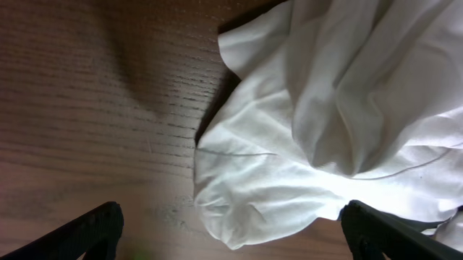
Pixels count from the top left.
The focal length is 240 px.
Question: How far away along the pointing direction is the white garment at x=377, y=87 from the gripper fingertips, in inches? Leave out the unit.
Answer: 1.0

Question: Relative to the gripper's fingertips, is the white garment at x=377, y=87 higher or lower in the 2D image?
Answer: Higher.

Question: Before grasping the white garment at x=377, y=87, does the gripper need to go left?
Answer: No.

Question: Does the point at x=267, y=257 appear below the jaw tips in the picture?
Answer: Yes.

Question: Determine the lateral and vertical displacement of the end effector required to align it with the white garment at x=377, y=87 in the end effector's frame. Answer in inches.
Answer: 2.4 to the right, 1.8 up

